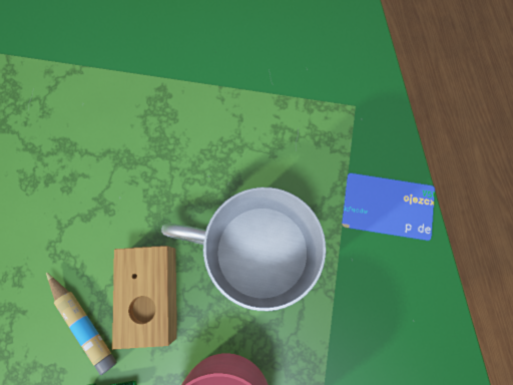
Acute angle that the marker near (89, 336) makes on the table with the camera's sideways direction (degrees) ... 53 deg
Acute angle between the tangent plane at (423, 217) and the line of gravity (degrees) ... 90 deg
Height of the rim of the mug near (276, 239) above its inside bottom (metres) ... 0.077 meters
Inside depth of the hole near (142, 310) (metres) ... 0.013 meters
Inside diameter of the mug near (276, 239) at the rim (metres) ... 0.088 meters
